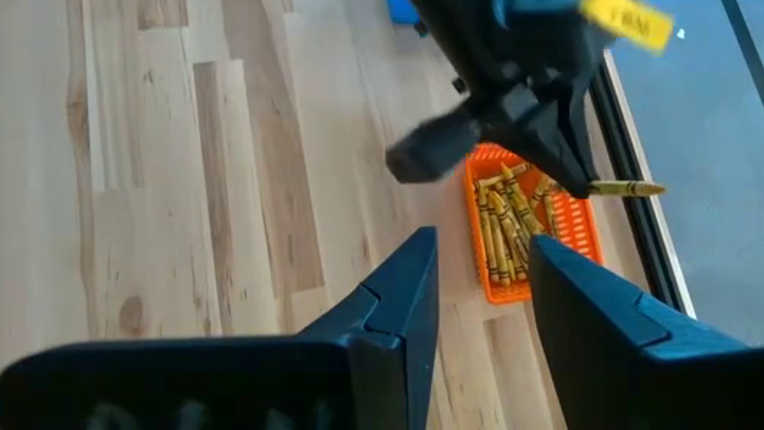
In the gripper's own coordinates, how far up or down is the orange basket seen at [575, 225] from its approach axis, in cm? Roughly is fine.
down by 15 cm
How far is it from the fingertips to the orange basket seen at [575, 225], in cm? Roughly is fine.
36 cm
